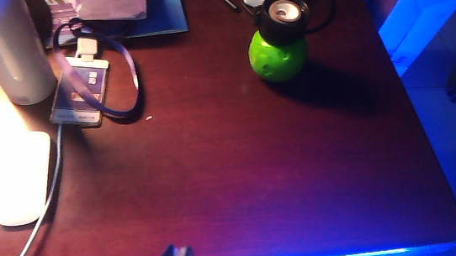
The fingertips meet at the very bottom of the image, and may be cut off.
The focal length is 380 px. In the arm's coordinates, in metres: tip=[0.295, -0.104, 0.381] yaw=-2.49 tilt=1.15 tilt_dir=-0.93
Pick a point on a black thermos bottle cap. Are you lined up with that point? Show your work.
Black thermos bottle cap: pixel (284, 18)
Spot straight below the gripper: below the image
Error right in the image ≈ 0.099 m
Error up in the image ≈ 0.344 m
Image right, in the arm's axes = (cos(yaw), sin(yaw)) = (cos(-2.49), sin(-2.49)) = (-0.795, -0.606)
Image up, in the arm's axes = (-sin(yaw), cos(yaw)) = (0.606, -0.795)
Move = error right * image right + error up * image up = 0.099 * (-0.795, -0.606) + 0.344 * (0.606, -0.795) = (0.130, -0.333) m
New position = tip + move = (0.295, -0.104) + (0.130, -0.333) = (0.425, -0.437) m
Distance to move = sqrt(0.130^2 + (-0.333)^2) = 0.357 m
Lined up (within 0.02 m)? 0.357 >= 0.02, so no
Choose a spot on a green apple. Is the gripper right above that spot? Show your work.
Green apple: pixel (278, 55)
Spot straight below the gripper: below the image
Error right in the image ≈ 0.097 m
Error up in the image ≈ 0.322 m
Image right, in the arm's axes = (cos(yaw), sin(yaw)) = (cos(-2.49), sin(-2.49)) = (-0.795, -0.606)
Image up, in the arm's axes = (-sin(yaw), cos(yaw)) = (0.606, -0.795)
Move = error right * image right + error up * image up = 0.097 * (-0.795, -0.606) + 0.322 * (0.606, -0.795) = (0.118, -0.315) m
New position = tip + move = (0.295, -0.104) + (0.118, -0.315) = (0.413, -0.419) m
Distance to move = sqrt(0.118^2 + (-0.315)^2) = 0.336 m
Lined up (within 0.02 m)? 0.336 >= 0.02, so no
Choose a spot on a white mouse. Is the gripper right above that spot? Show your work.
White mouse: pixel (20, 177)
Spot straight below the gripper: below the image
Error right in the image ≈ -0.204 m
Error up in the image ≈ 0.162 m
Image right, in the arm's axes = (cos(yaw), sin(yaw)) = (cos(-2.49), sin(-2.49)) = (-0.795, -0.606)
Image up, in the arm's axes = (-sin(yaw), cos(yaw)) = (0.606, -0.795)
Move = error right * image right + error up * image up = -0.204 * (-0.795, -0.606) + 0.162 * (0.606, -0.795) = (0.260, -0.005) m
New position = tip + move = (0.295, -0.104) + (0.260, -0.005) = (0.555, -0.109) m
Distance to move = sqrt(0.260^2 + (-0.005)^2) = 0.260 m
Lined up (within 0.02 m)? 0.260 >= 0.02, so no
